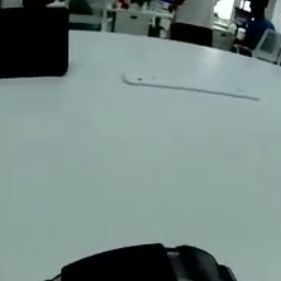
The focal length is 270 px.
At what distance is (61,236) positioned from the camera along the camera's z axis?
0.178 meters

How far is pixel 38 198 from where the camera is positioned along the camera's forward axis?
206 millimetres

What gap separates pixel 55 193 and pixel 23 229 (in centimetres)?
4.6

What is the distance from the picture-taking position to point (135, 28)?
3.155 metres

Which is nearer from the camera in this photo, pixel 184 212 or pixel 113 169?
pixel 184 212

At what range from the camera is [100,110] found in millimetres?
361

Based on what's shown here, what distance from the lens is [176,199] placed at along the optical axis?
9.13 inches

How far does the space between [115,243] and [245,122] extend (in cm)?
32.4

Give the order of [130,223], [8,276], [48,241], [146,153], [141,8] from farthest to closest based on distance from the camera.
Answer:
[141,8] → [146,153] → [130,223] → [48,241] → [8,276]

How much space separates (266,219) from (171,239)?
100 millimetres

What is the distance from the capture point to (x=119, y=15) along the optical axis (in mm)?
3041

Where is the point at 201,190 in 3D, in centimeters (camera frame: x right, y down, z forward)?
(5.8, 4.7, 24.8)

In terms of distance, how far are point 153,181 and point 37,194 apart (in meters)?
0.106

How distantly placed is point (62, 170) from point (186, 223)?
0.121m

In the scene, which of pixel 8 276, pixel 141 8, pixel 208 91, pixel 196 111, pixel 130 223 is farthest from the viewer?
pixel 141 8

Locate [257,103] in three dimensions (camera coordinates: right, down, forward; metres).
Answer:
(0.244, -0.081, 0.524)

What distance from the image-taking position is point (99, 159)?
0.868 ft

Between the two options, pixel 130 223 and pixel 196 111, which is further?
pixel 196 111

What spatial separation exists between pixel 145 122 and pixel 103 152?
3.69 inches

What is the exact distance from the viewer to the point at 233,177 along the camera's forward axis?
0.902 feet

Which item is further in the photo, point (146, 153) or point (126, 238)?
point (146, 153)

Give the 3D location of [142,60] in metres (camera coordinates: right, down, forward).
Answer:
(0.003, -0.198, 0.642)

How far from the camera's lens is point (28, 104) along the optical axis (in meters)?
0.347
